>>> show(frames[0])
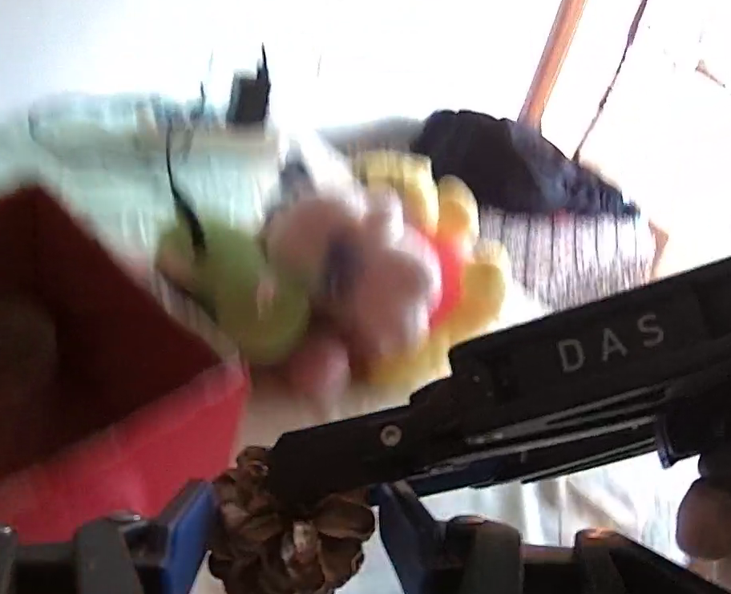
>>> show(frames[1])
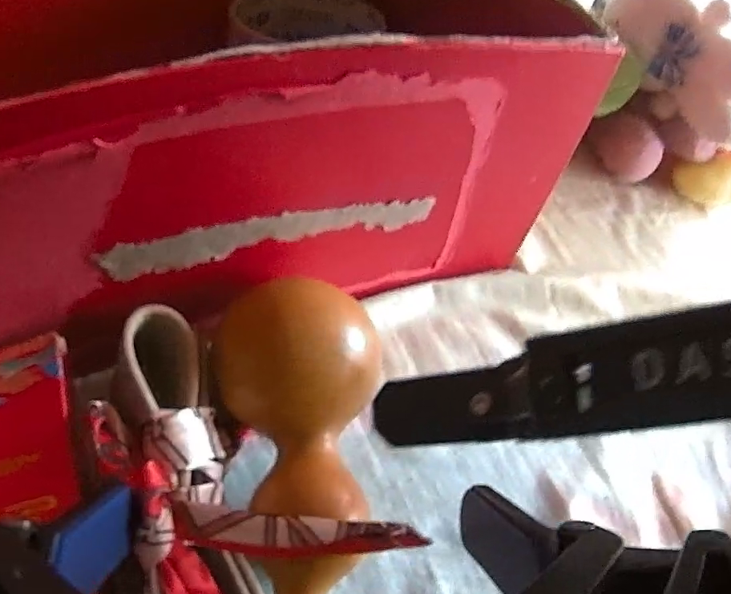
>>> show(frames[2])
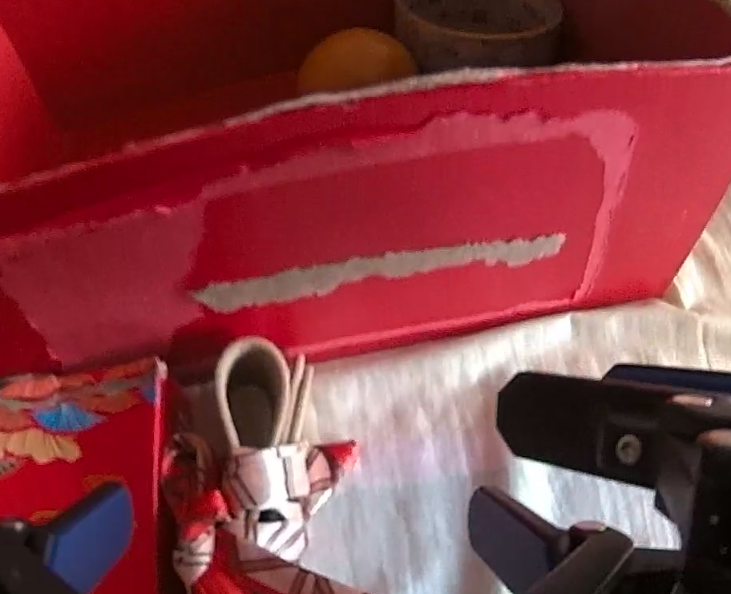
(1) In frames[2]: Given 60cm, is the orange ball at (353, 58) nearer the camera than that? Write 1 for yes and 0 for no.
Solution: 1
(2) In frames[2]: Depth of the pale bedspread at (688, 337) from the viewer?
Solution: About 22.8cm from the camera.
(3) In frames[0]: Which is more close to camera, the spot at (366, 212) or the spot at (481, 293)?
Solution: The nearer one is the spot at (366, 212).
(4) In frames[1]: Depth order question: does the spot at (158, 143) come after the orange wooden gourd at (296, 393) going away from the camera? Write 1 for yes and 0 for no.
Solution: 0
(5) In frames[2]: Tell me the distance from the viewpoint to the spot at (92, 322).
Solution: Maybe 17.6cm.
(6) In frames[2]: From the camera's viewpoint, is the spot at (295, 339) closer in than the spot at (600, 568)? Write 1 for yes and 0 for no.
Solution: 0
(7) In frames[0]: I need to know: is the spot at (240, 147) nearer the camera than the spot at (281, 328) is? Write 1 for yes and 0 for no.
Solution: 0
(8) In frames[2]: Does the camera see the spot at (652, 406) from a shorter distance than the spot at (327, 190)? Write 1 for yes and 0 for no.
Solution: 1
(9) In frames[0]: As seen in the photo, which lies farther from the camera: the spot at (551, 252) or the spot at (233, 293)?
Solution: the spot at (551, 252)
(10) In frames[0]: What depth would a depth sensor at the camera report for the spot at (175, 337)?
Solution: The depth is 23.9cm.
